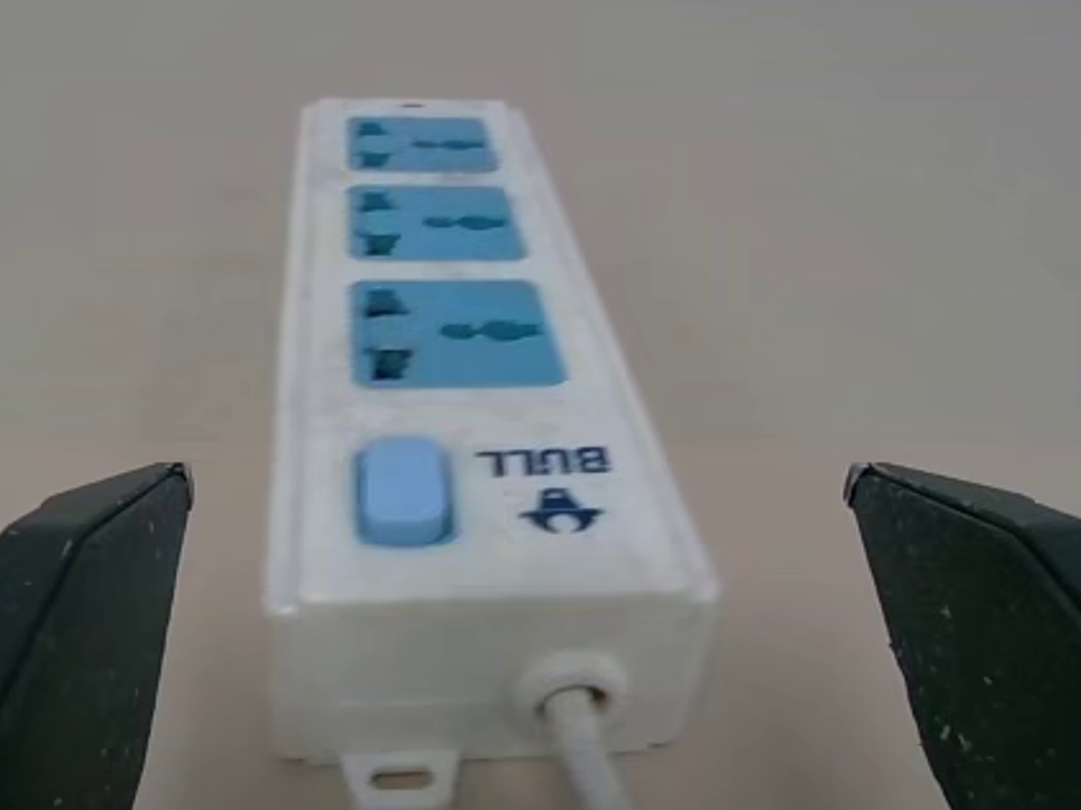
(1) Looking at the power strip, how wide is it?
(A) 55 millimeters
(B) 39 millimeters
Solution: (A) 55 millimeters
